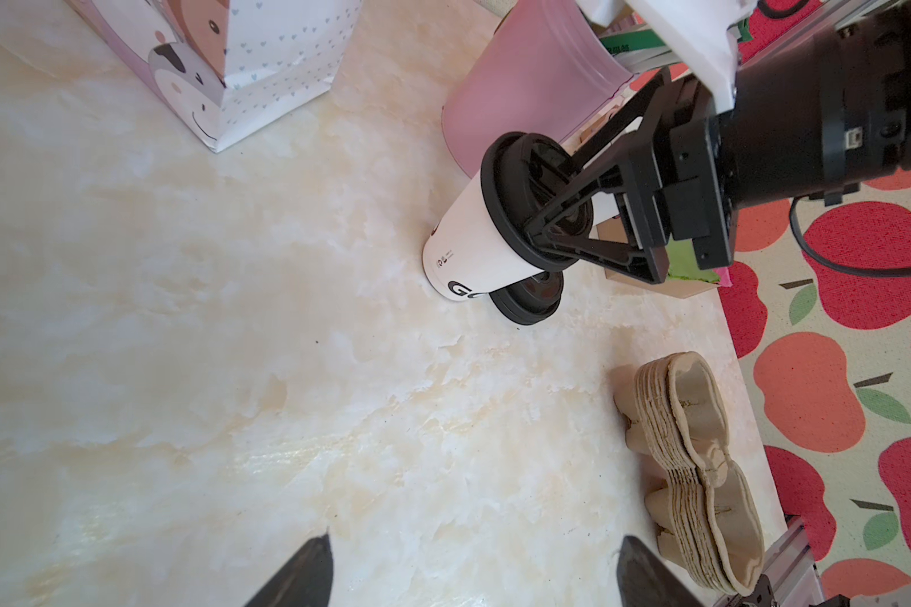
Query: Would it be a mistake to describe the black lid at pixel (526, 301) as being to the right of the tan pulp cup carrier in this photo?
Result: yes
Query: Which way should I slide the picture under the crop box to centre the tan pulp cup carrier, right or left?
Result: left
